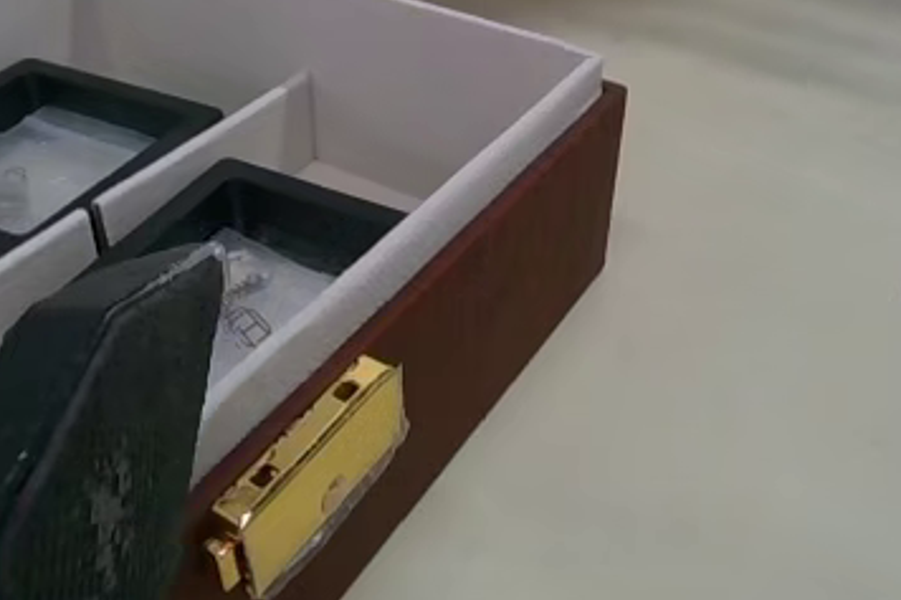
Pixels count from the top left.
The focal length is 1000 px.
Input: In the camera's frame, with x forward, y left, z up, what is the (x, y, z) position of the gold clasp in centimetres?
Output: (12.8, 2.6, -4.2)
